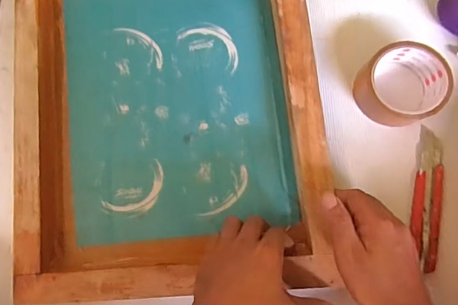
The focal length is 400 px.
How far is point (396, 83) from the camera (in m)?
0.45
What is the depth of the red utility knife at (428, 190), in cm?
47.2
